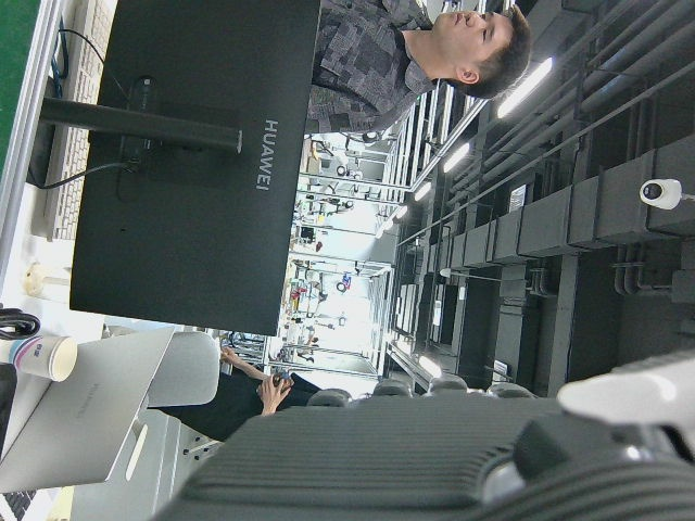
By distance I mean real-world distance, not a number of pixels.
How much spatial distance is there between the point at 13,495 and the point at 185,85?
2.322 ft

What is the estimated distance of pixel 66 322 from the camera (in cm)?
89.5

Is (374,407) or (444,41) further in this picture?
(444,41)

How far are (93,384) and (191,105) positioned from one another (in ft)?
1.609

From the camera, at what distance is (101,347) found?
2.978 feet

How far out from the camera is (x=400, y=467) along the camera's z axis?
0.089 meters

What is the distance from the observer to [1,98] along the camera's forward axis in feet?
1.218

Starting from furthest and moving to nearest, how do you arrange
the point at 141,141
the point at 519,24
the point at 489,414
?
the point at 519,24, the point at 141,141, the point at 489,414

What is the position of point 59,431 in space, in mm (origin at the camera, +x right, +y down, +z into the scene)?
(-459, 265, 795)

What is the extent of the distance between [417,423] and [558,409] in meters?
0.031

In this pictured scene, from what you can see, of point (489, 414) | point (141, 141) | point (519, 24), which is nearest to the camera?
point (489, 414)

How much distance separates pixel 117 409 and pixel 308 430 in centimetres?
81.0

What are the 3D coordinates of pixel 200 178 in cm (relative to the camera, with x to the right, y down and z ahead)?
(-21.7, -12.5, 73.6)

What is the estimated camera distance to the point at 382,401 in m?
0.118

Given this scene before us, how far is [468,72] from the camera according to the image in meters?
1.196

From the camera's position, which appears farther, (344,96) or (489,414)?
(344,96)

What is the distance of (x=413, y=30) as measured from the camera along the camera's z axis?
122.4cm

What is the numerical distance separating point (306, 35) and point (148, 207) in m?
0.345

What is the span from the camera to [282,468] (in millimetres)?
91

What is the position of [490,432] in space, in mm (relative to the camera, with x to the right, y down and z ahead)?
(28, 34, 101)

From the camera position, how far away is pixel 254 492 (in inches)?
3.36

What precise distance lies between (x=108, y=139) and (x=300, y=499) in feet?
2.526
